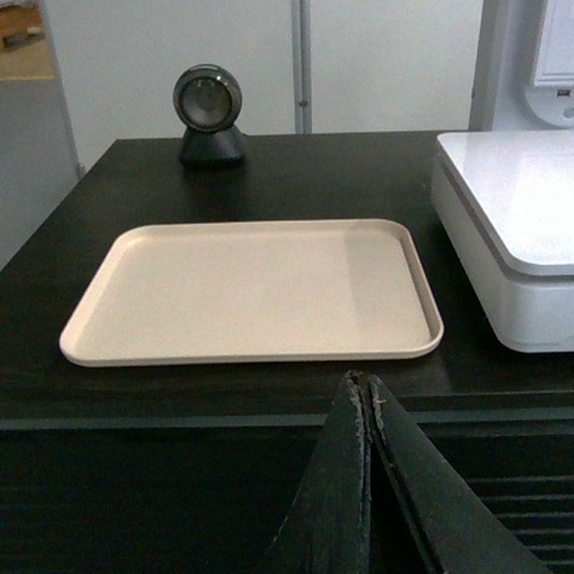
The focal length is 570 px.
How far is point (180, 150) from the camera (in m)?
0.854
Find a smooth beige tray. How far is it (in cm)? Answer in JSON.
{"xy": [302, 289], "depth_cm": 52.0}
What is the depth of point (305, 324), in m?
0.474
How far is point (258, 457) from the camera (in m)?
0.428
